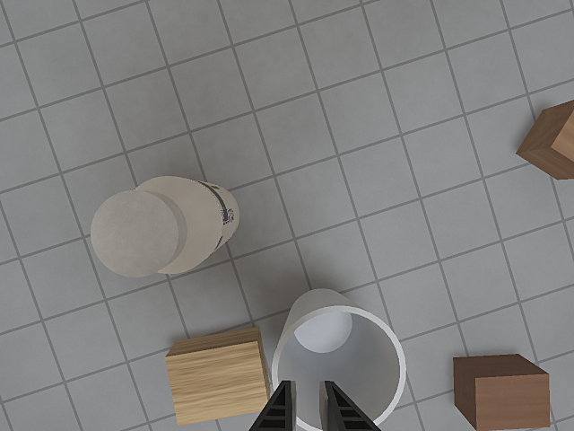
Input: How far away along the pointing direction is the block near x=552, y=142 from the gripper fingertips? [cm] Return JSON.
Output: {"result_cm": 7.8}
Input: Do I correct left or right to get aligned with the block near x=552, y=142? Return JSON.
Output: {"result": "right"}
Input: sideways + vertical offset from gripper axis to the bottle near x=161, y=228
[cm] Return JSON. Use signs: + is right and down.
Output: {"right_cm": -5.1, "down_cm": -6.9}
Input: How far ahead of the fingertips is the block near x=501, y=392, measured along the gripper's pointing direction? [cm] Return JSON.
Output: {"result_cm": 8.8}
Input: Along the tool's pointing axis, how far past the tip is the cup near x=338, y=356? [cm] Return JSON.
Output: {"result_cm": 10.3}
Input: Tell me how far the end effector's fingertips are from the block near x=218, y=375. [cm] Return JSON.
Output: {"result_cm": 10.5}
